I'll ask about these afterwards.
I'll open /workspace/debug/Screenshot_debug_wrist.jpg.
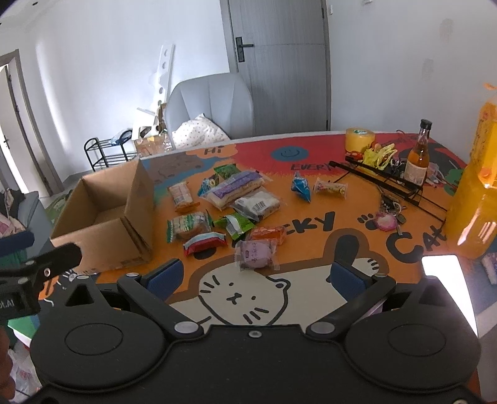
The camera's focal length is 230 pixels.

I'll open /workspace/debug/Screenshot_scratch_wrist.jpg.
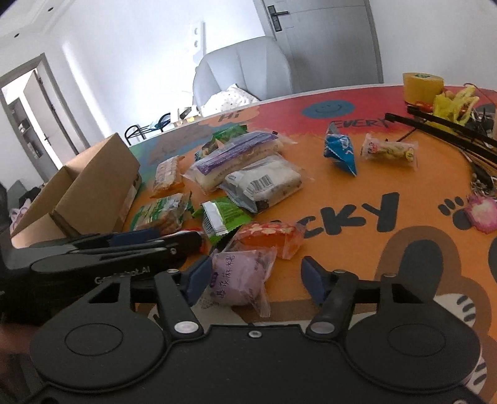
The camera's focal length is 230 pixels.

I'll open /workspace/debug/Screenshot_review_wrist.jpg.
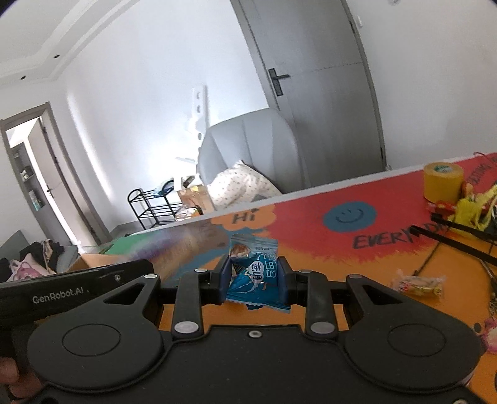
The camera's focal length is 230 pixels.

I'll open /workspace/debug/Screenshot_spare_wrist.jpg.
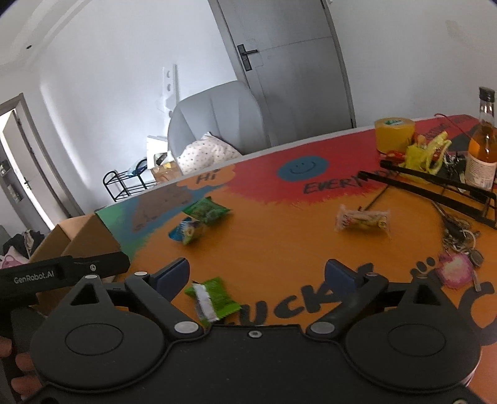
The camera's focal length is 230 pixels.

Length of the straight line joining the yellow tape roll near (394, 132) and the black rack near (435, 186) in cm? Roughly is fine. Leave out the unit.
12
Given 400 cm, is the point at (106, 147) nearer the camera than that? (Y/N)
Y
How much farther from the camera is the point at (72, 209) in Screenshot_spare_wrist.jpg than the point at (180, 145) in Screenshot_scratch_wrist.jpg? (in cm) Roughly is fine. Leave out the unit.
183
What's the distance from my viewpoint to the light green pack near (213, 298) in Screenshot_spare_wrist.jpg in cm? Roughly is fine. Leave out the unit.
21
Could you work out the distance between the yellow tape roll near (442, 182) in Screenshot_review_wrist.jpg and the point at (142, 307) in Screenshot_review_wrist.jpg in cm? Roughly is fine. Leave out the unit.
41
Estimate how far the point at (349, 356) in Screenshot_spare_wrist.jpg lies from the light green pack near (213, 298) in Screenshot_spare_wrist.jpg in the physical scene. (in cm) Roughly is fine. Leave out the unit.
19
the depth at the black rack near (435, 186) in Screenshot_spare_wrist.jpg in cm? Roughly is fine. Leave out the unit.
25
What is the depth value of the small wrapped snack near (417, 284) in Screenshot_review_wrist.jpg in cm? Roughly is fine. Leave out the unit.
19
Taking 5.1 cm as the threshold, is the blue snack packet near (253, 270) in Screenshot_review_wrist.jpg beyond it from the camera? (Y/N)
Y
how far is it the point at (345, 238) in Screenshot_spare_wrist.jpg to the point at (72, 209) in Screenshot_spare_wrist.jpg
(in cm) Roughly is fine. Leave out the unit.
316
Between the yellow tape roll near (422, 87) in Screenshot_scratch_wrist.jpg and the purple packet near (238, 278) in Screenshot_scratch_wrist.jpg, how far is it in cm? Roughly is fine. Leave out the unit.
39
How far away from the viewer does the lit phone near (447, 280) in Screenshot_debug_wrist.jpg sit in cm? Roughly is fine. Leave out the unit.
23
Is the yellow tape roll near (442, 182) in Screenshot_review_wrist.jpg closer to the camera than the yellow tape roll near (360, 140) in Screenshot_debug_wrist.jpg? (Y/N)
Y
